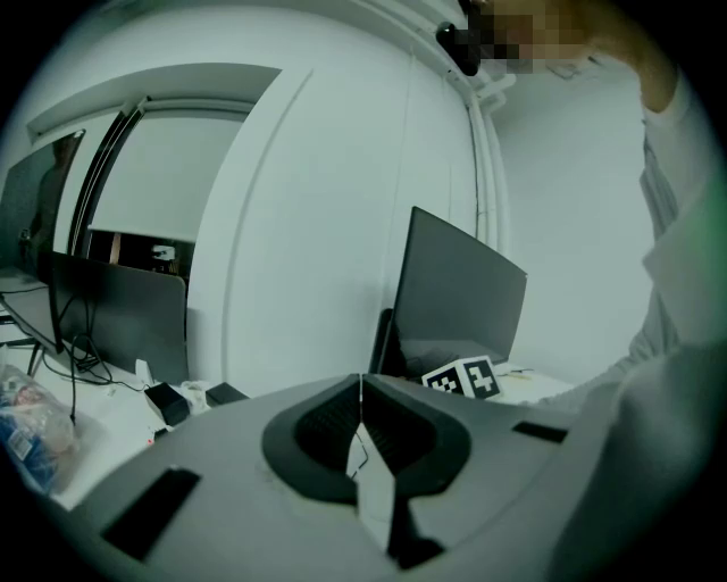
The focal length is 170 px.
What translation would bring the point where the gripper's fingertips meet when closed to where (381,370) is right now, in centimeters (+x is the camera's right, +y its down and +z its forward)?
(2.8, 10.5, 21.2)

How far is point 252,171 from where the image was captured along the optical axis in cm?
34.5

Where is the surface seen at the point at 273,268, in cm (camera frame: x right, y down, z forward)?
(-23.4, -5.6, 41.6)

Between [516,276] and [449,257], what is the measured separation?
14.89 inches

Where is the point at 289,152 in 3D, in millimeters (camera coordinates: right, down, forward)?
(-216, -404, 401)

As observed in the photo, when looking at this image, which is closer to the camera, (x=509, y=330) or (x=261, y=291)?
(x=261, y=291)

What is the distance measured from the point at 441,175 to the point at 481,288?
60.4 centimetres

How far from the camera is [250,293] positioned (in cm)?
39.4

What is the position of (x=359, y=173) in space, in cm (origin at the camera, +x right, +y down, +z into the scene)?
(-1.1, -38.6, 50.2)

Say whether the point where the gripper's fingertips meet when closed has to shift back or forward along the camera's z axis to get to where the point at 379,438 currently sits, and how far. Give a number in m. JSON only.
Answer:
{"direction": "back", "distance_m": 0.026}

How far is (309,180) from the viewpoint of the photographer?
1.431ft

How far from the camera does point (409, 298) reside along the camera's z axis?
1.040 ft

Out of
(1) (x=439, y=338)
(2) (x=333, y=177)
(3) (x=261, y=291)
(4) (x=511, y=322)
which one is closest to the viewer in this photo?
(1) (x=439, y=338)

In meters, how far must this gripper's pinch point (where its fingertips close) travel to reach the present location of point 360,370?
0.48

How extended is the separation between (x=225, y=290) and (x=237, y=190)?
25.1 cm

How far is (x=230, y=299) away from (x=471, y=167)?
133.4 centimetres

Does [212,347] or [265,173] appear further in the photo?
[265,173]

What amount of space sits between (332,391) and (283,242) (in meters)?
0.43

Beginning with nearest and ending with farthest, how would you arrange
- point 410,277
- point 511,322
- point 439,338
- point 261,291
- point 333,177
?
1. point 410,277
2. point 439,338
3. point 261,291
4. point 333,177
5. point 511,322

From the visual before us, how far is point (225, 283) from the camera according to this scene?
34.6cm

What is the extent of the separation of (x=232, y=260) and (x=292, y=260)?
15.3 centimetres

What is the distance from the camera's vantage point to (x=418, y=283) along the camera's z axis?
1.048 ft

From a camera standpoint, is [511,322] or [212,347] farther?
[511,322]

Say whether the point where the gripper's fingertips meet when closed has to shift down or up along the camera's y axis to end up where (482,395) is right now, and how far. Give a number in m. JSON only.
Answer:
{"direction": "down", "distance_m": 0.073}

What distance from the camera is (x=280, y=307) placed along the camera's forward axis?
42.9 cm

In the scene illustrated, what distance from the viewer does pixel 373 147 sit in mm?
516

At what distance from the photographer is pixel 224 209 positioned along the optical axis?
1.072ft
